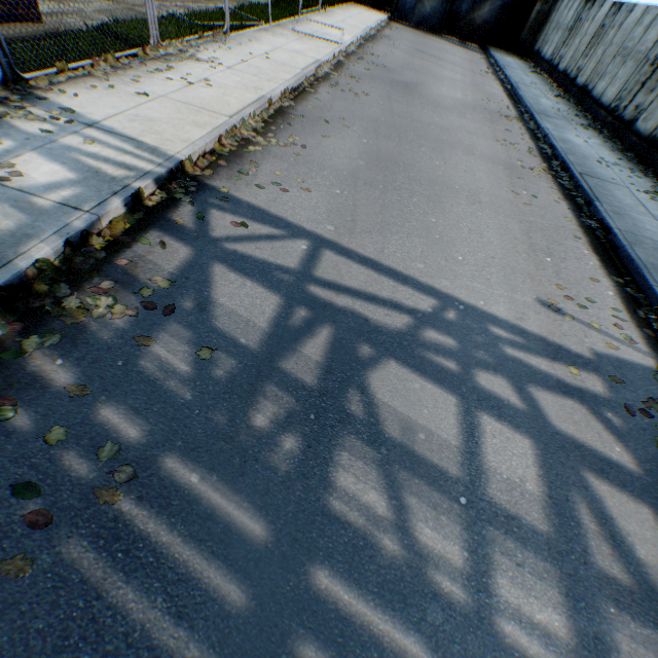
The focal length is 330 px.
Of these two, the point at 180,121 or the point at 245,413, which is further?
the point at 180,121

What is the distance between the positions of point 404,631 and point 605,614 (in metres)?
1.53

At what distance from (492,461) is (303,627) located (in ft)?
6.50

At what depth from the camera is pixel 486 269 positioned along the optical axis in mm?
4969

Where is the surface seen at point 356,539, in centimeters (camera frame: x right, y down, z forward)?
(19, 149, 233)

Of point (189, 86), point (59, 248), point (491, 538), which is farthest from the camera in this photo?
point (189, 86)

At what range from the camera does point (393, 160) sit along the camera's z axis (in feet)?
22.9

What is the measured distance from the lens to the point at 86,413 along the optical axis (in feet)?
8.22

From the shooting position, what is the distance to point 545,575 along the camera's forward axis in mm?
2434

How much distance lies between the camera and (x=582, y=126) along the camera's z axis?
12.4 meters

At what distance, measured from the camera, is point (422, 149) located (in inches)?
307

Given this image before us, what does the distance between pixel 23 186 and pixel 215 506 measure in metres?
4.17

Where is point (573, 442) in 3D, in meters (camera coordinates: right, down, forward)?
(2.41, 1.12, 3.25)

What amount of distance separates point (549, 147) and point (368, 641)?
12.7 meters

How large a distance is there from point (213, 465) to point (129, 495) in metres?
0.55

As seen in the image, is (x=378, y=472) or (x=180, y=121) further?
(x=180, y=121)

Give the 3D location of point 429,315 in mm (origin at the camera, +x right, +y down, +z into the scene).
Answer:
(1231, -170, 4039)

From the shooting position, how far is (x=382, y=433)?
2900mm

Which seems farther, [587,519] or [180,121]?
[180,121]

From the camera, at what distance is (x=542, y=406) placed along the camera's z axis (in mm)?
3469

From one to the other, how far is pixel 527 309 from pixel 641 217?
545cm

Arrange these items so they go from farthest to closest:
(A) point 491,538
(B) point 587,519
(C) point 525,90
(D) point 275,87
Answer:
(C) point 525,90, (D) point 275,87, (B) point 587,519, (A) point 491,538

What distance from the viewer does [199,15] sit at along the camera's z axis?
1127cm
